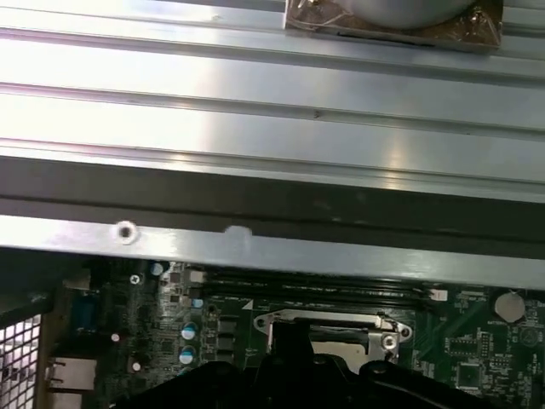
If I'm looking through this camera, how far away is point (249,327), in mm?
~215 mm

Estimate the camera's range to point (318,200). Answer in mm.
~69 mm

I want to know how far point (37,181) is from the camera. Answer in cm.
~6.7 cm

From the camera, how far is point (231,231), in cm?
~7.0 cm

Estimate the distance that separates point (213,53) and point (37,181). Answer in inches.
~8.2 in

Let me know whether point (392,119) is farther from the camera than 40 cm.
no

